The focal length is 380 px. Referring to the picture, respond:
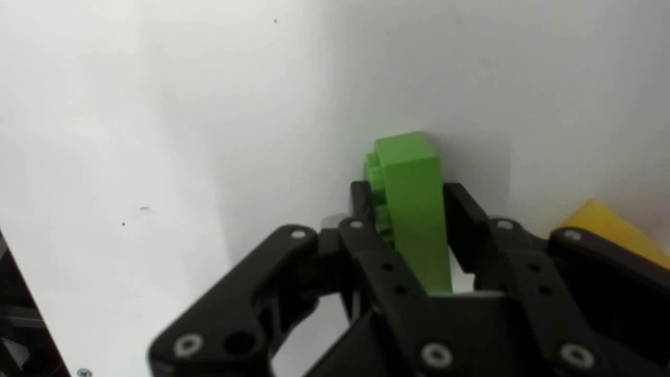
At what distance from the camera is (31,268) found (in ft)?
0.607

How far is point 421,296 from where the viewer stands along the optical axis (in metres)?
0.085

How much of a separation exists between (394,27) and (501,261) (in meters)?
0.089

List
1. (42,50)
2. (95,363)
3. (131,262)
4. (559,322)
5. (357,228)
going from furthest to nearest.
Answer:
(95,363) → (131,262) → (42,50) → (357,228) → (559,322)

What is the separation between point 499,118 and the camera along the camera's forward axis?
15.3 cm

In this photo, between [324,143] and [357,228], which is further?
[324,143]

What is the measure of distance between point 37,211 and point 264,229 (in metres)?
0.102

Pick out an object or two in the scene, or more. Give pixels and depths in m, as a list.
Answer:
- yellow block (617, 231): 0.148 m
- green block (416, 209): 0.134 m

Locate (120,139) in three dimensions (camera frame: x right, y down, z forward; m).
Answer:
(-0.090, -0.021, 0.159)

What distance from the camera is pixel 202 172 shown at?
16.5cm

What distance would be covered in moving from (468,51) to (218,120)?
101 mm

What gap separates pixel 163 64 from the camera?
0.147m

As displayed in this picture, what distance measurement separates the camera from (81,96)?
15.2 centimetres

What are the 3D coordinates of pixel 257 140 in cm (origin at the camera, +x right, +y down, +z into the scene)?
(-3.3, -2.0, 15.8)

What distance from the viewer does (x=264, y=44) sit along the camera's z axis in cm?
14.4

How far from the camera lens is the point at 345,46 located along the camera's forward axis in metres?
0.143

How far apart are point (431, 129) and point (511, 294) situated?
0.263 feet
